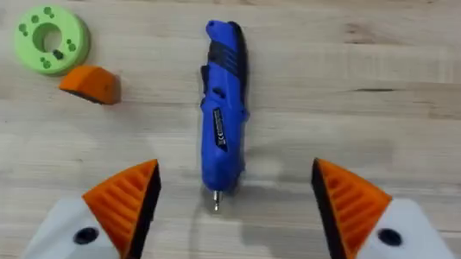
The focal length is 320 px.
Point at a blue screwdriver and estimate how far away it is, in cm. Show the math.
Position in the image: (224, 107)
Edge pixels: (222, 192), (225, 22)
Size in the image = √((225 − 222)² + (192 − 22)²) = 170 px
Physical size ≈ 20.0 cm
Depth = focal length × physical size / size in the image = 320 × 20.0 / 170 = 37.6 cm
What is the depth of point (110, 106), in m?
0.411
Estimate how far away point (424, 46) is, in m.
0.396
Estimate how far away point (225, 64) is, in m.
0.369
